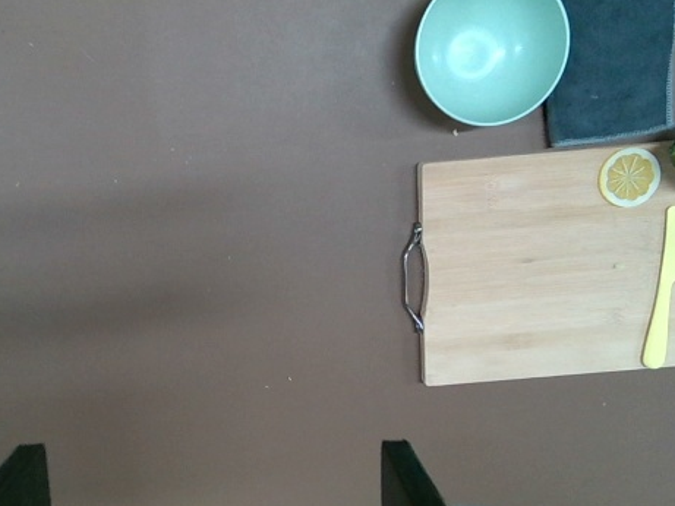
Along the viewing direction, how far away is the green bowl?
20.5 inches
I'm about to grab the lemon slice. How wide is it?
2.3 inches
